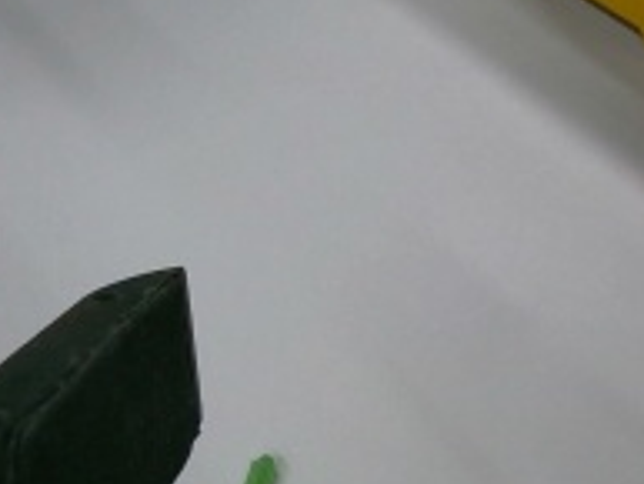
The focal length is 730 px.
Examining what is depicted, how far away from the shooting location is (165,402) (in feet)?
0.300

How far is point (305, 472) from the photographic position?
19.6 cm

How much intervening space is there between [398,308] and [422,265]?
0.017 m

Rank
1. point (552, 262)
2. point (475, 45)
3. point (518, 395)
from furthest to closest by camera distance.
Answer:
point (475, 45) → point (552, 262) → point (518, 395)

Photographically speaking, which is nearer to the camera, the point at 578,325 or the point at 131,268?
the point at 578,325

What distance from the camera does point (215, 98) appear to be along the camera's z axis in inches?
11.08

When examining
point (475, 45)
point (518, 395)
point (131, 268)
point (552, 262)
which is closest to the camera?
point (518, 395)

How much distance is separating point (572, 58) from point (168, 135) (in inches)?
5.97

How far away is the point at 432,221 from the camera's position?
0.233 metres

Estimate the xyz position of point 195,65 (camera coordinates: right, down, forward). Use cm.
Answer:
(-4.7, -6.8, 29.4)

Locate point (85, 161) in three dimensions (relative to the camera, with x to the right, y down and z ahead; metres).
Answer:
(-0.082, -0.028, 0.274)

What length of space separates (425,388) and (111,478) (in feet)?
0.439

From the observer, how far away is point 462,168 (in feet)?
0.798

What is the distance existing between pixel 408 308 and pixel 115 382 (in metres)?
0.145

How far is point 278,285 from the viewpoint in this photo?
231 millimetres

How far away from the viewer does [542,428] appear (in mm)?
189

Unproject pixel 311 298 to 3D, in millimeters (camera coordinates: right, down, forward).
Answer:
(-2, 18, 226)

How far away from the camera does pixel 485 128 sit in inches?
9.88

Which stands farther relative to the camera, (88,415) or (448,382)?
(448,382)

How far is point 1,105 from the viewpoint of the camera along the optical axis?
29.8 cm

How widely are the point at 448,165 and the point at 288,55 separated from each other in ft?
0.276

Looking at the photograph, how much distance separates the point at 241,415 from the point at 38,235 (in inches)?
3.95
